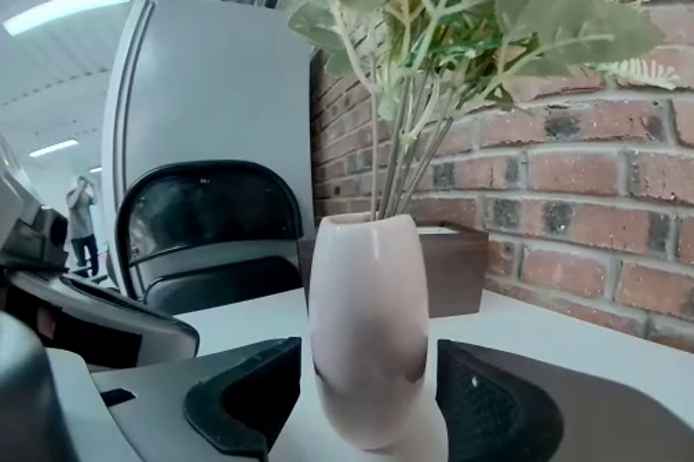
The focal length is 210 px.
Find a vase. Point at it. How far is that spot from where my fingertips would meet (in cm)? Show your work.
Where the fingertips would meet: pixel (346, 340), depth ≈ 10.7 cm
Vase: pixel (369, 300), depth ≈ 6.6 cm
Ahead = object depth - fingertip depth = 6.6 - 10.7 = -4.1 cm
Right of the fingertips ≈ 1.0 cm
Down from the fingertips ≈ -3.4 cm
Straight-line distance = sqrt(ahead^2 + right^2 + down^2) = sqrt((-4.1)^2 + 1.0^2 + (-3.4)^2) = 5.4 cm
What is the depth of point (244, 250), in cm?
47.6
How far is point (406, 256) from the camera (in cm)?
6.8
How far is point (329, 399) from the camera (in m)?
0.078
